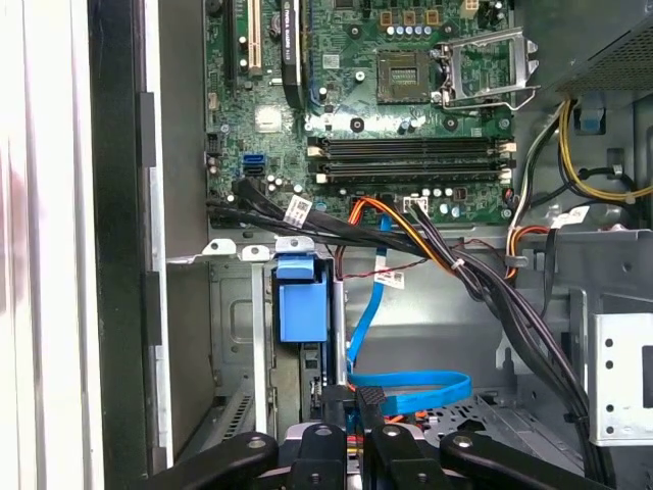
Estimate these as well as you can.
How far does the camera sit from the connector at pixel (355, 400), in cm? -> Roughly 15.5 cm.
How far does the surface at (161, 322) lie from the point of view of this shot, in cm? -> About 17.3 cm from the camera.
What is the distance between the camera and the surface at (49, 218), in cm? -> About 34.1 cm from the camera.
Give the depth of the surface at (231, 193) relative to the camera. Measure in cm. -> 32.0 cm.
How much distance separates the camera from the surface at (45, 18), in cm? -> The surface at (45, 18) sits about 33.9 cm away.
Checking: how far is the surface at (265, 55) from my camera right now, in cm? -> 31.7 cm.
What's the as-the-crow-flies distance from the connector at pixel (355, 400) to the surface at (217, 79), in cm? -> I'd say 27.2 cm.
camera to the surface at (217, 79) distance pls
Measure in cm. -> It's about 32.0 cm away.
